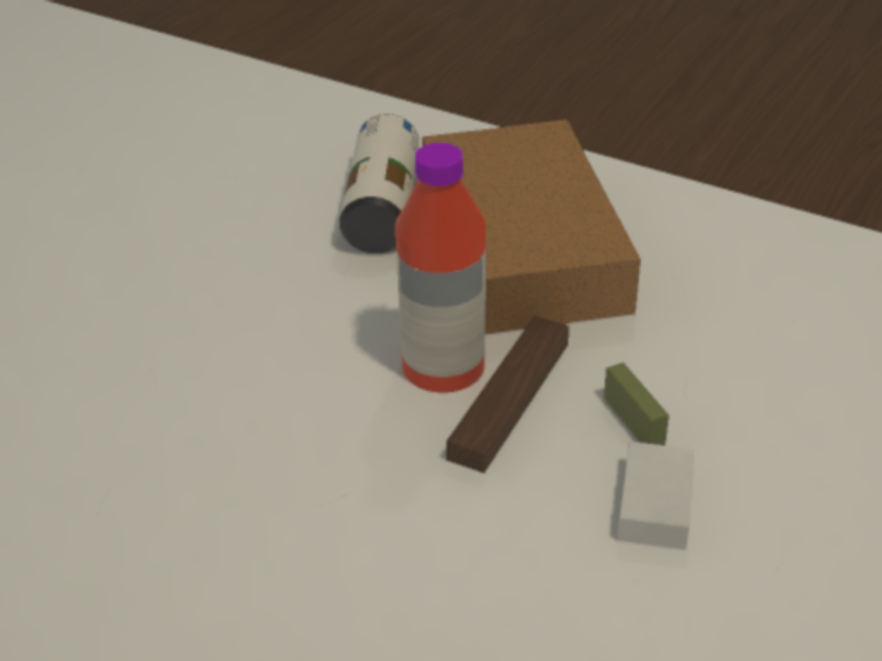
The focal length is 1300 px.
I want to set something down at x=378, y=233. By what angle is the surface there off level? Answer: 90 degrees
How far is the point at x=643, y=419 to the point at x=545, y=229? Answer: 7.2 in
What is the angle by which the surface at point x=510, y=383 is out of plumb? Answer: 90 degrees
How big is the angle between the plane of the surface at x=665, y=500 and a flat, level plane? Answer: 0 degrees
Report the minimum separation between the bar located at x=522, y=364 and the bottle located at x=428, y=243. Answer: 0.6 in
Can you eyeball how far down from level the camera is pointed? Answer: 39 degrees
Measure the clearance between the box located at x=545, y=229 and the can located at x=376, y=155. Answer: 0.2 in
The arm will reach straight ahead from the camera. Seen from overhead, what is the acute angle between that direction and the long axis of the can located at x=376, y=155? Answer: 5 degrees
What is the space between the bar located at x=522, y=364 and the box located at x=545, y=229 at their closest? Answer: 0.3 in
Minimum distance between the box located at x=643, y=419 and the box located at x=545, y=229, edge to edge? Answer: 3.2 in
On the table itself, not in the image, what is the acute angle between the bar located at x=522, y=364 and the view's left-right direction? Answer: 64 degrees
